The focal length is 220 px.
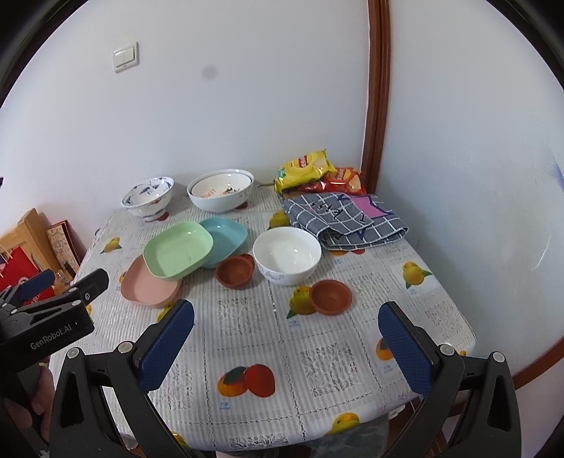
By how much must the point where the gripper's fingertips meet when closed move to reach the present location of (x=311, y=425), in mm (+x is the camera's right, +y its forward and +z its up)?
(32, 79, -209)

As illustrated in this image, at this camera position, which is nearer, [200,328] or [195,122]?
[200,328]

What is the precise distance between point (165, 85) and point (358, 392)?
2.789 feet

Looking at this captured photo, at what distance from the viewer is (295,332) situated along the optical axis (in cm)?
32.3

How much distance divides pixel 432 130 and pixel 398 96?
0.587 ft

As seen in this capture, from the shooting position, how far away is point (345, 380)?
0.846 feet

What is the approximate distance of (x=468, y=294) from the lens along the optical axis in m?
0.40

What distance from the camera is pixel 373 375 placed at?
259mm

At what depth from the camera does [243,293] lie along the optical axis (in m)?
0.38

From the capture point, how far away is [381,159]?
0.70m

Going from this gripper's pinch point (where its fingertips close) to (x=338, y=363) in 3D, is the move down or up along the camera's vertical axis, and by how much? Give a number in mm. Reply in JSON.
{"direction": "down", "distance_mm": 147}

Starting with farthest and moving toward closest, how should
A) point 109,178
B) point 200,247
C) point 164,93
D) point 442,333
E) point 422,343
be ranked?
point 109,178 > point 164,93 > point 200,247 > point 442,333 > point 422,343

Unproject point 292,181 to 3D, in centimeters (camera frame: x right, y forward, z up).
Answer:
(1.7, 60.9, 16.9)

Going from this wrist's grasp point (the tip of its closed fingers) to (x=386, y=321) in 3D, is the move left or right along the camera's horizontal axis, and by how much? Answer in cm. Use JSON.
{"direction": "right", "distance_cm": 5.1}

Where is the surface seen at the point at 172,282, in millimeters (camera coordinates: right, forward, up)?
(-224, 380, -82)

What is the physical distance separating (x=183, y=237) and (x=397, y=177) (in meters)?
0.66

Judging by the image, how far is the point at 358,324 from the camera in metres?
0.33

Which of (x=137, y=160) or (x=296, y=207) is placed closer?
(x=296, y=207)

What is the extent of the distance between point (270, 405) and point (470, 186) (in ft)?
1.95

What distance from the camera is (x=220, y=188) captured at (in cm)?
65.1

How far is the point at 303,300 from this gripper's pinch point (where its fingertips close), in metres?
0.25

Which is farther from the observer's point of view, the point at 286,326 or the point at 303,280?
the point at 303,280

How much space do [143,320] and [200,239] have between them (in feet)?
0.66

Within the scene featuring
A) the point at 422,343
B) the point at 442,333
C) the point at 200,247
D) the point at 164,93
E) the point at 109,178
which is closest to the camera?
the point at 422,343

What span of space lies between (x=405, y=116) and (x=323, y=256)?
0.52 meters

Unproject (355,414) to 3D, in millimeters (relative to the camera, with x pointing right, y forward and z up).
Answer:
(95, 217, -239)

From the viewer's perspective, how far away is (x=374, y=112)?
0.61 metres
